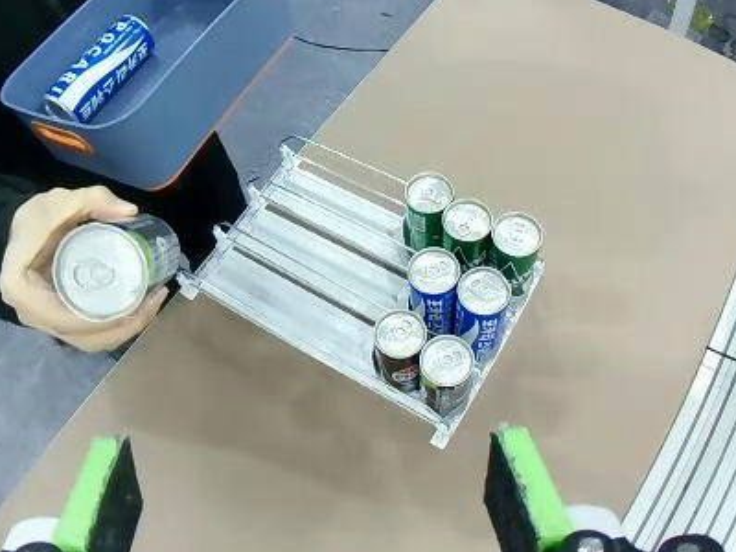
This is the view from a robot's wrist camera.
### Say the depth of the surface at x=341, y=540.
67.0 centimetres.

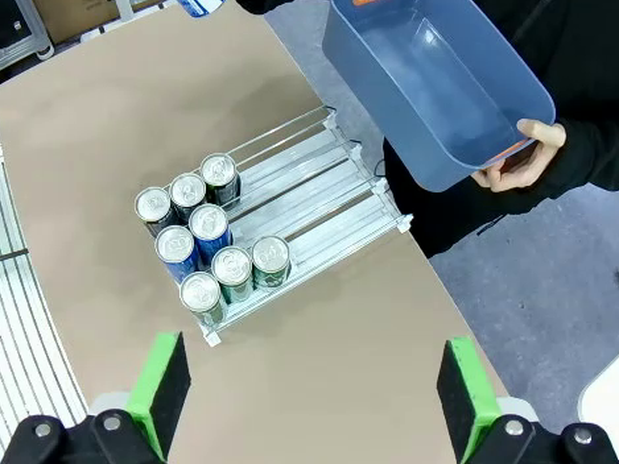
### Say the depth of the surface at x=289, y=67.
87.9 centimetres.

